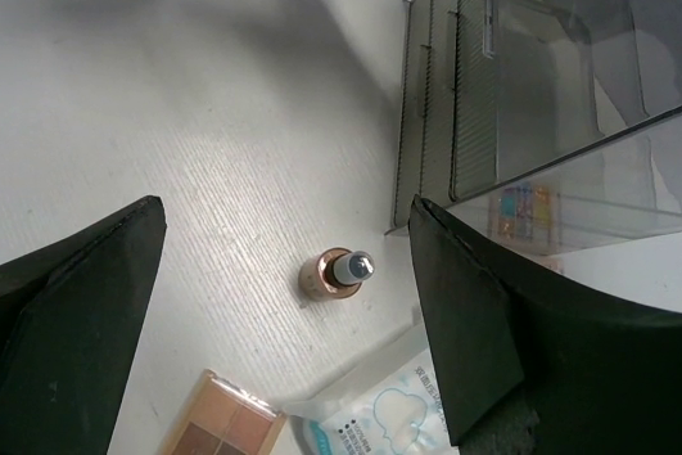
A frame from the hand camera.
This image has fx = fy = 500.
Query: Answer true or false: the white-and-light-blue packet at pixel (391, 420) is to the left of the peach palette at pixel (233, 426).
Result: false
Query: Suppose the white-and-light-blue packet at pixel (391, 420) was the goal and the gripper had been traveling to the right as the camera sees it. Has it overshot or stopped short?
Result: stopped short
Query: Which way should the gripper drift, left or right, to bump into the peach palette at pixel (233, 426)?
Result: left
